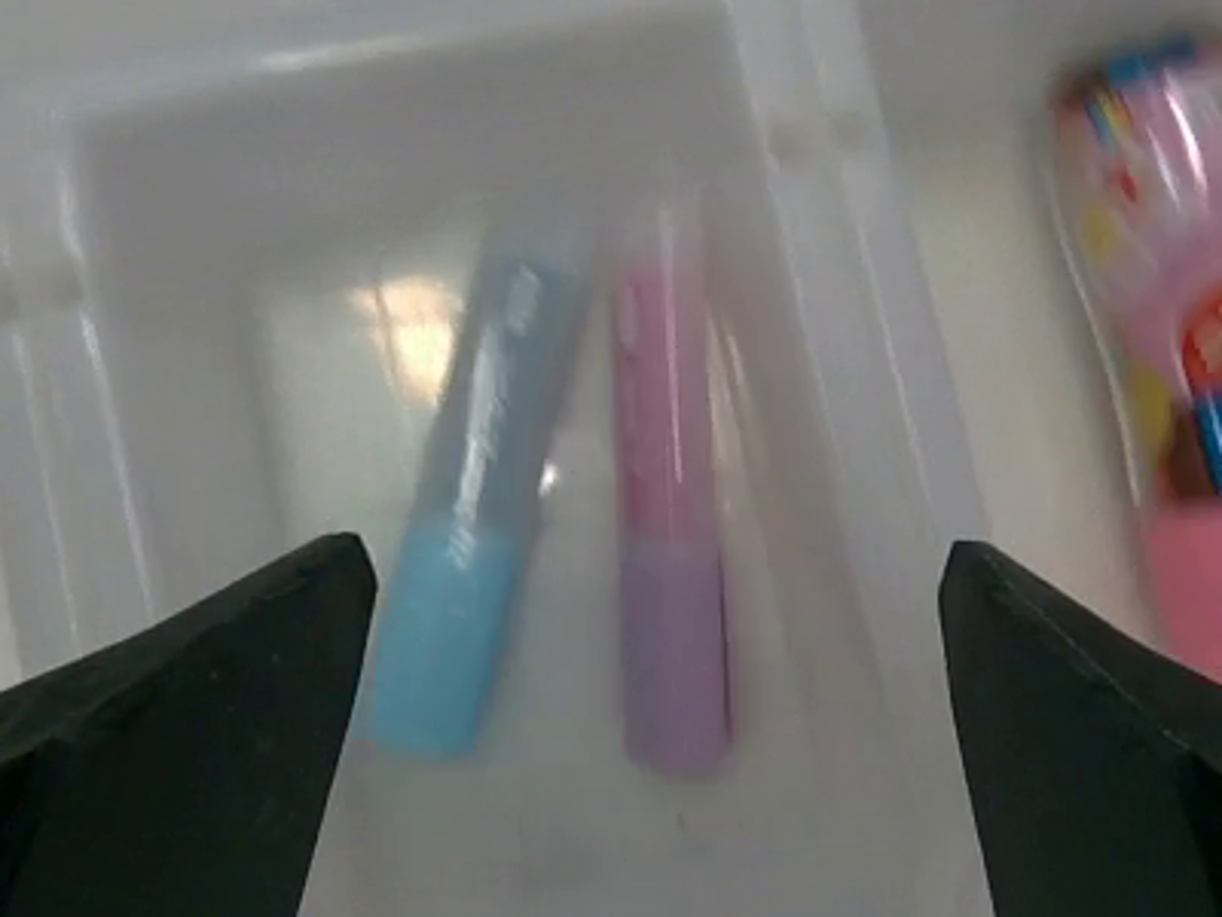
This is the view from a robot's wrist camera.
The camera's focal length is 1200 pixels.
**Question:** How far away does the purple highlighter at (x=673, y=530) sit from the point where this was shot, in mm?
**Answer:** 235 millimetres

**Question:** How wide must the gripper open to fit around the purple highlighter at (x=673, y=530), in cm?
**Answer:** 1.9 centimetres

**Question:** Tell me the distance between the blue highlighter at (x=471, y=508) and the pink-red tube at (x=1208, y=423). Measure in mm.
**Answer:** 141 millimetres

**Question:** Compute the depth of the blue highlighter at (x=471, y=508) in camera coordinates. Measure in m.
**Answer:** 0.231 metres

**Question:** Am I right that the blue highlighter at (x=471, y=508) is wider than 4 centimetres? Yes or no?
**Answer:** no

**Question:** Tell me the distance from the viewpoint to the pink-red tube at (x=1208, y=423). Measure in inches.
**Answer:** 8.9 inches

